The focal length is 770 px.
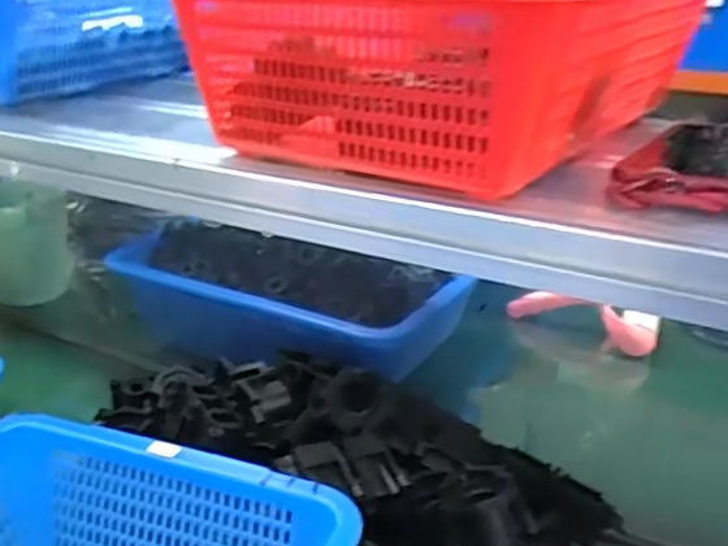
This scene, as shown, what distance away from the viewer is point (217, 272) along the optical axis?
838 millimetres

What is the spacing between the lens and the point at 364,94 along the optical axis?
527 mm

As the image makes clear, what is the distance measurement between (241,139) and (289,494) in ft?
0.835

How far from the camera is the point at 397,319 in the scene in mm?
749

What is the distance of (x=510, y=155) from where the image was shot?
448 millimetres

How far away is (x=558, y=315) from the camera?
99.7cm

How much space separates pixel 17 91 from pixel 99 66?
127 millimetres

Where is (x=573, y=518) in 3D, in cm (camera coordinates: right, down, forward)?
(16.1, 19.3, 60.6)

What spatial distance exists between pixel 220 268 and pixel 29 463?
0.338m

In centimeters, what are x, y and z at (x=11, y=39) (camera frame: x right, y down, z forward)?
(-32.2, -21.1, 68.6)

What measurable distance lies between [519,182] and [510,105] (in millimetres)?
53

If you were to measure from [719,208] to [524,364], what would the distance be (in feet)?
1.914

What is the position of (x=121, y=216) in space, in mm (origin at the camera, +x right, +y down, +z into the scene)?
(-361, -82, 1110)

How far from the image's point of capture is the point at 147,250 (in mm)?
905

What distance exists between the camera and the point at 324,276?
0.841 meters

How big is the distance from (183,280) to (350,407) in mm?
285

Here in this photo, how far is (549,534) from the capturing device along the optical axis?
1.979 feet

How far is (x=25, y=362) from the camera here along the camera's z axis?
1029 mm
